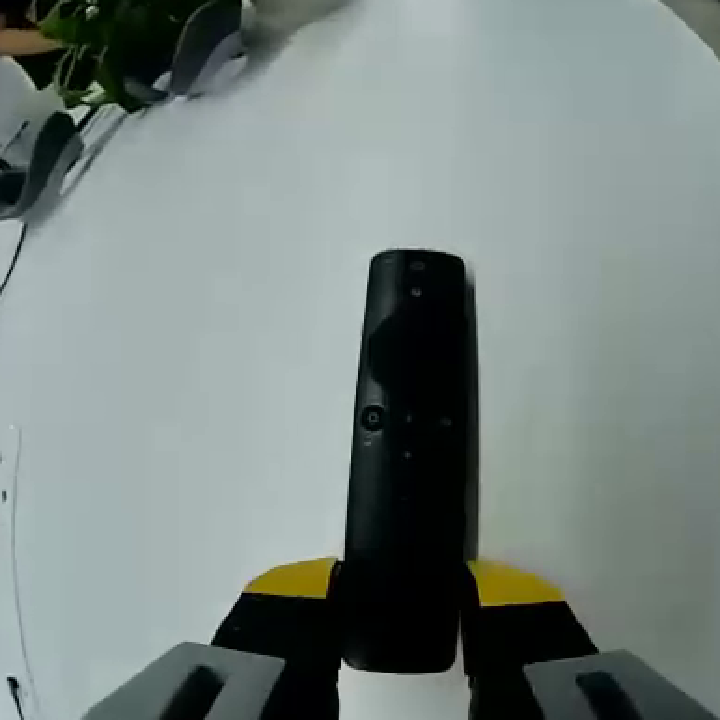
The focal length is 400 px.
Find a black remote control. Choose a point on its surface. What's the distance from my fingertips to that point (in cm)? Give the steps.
Where the fingertips would meet: pixel (398, 519), depth ≈ 12.4 cm
Black remote control: pixel (400, 577), depth ≈ 10.1 cm
Ahead = object depth - fingertip depth = 10.1 - 12.4 = -2.3 cm
Right of the fingertips ≈ 0.1 cm
Down from the fingertips ≈ 0.9 cm
Total distance = √(ahead² + right² + down²) = √((-2.3)² + 0.1² + 0.9²) = 2.5 cm
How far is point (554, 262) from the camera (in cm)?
15.0
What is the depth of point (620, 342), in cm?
13.5
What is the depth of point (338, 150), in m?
0.20
